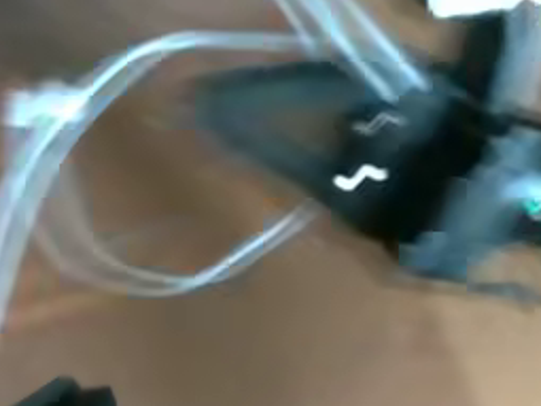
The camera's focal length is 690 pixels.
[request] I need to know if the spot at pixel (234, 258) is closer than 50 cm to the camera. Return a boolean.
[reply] False
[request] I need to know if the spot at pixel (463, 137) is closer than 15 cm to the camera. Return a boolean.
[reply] False
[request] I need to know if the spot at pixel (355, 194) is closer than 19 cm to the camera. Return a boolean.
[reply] False
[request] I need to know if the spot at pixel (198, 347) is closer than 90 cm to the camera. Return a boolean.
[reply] True
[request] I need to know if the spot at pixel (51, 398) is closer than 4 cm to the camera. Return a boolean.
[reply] False
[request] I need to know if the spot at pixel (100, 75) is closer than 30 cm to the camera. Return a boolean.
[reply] False
